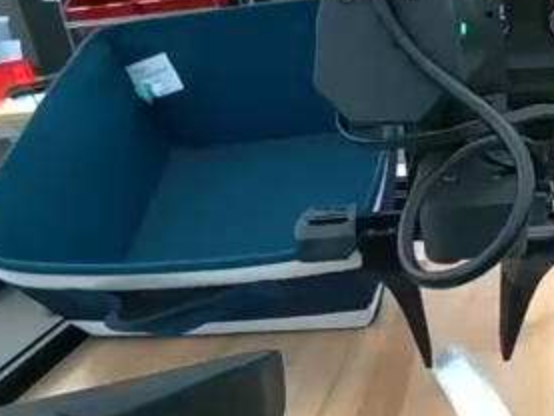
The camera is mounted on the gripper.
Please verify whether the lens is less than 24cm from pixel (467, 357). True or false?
False.

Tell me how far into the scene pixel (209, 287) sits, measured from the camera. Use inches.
16.4in.

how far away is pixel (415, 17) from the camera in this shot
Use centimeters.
25.6cm.

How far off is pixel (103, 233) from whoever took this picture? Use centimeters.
56.4cm.

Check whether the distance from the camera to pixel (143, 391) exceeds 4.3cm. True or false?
True.

